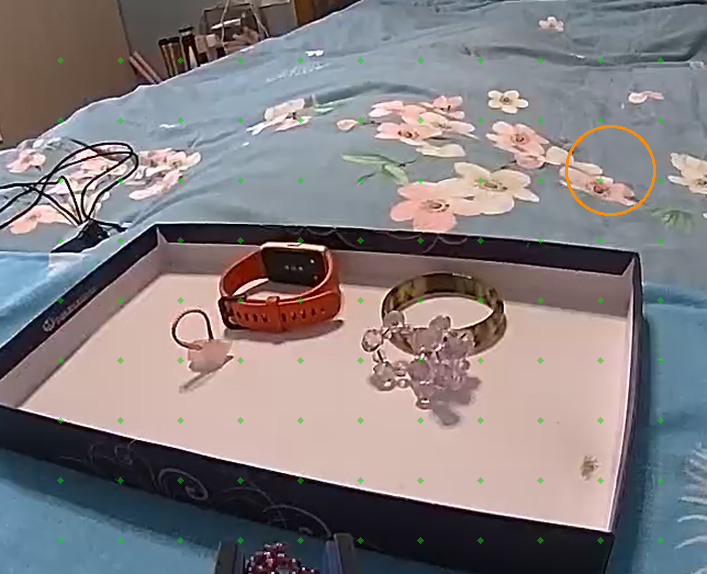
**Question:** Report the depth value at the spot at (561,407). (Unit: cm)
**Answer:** 27.5

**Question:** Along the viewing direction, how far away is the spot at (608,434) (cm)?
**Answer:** 25.6

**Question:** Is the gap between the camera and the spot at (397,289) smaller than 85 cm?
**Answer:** Yep.

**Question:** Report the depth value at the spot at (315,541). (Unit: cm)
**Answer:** 22.7

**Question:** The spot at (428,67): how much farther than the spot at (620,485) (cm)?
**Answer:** 86.4

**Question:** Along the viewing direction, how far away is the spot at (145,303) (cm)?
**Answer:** 40.2

